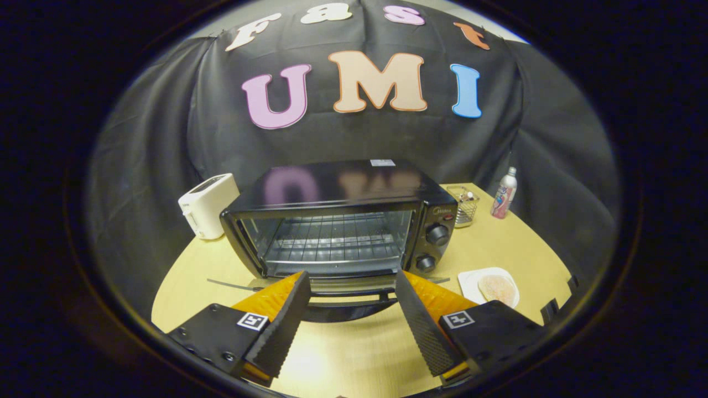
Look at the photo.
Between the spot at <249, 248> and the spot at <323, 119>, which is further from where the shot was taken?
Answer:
The spot at <323, 119>
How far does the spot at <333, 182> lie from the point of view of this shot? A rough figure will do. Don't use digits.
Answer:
Twenty-eight centimetres
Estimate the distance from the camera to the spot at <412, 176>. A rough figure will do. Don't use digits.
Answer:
Twenty-nine centimetres
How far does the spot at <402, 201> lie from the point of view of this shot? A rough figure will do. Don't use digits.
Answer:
Twenty-two centimetres
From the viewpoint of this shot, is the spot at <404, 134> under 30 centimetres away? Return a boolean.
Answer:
False
